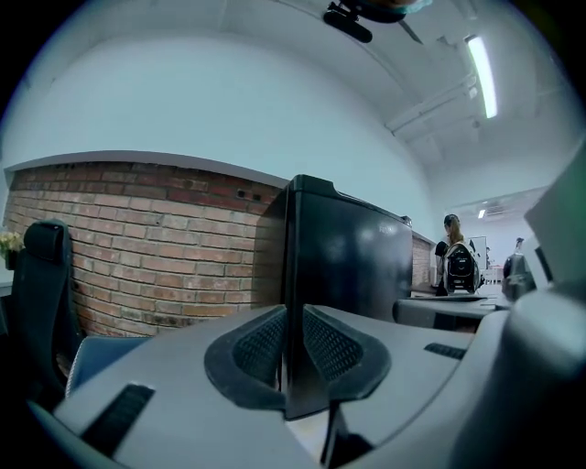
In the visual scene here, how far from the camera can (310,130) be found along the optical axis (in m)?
0.682

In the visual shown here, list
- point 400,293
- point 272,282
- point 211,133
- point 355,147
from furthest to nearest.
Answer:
1. point 355,147
2. point 211,133
3. point 400,293
4. point 272,282

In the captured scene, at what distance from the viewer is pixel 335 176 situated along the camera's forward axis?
0.733 meters

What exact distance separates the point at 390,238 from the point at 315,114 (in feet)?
2.982

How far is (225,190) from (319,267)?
575mm

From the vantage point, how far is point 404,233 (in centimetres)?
33.1

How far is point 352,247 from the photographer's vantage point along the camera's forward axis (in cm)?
22.8

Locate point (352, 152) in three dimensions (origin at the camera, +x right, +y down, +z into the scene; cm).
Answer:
(39.7, -59.1, 84.3)

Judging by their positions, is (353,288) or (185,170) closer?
(353,288)

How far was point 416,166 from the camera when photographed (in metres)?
1.740

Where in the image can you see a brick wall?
(155, 248)

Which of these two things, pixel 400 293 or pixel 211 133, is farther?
pixel 211 133

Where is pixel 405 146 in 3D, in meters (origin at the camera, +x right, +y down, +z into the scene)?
(1.734, -1.436, 1.611)

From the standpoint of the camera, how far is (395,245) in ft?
0.972

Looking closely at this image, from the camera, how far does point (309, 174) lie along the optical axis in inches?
25.43

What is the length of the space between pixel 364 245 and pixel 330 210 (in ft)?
0.322

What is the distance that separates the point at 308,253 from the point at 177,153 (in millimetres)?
596

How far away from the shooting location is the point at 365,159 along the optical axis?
0.921 m
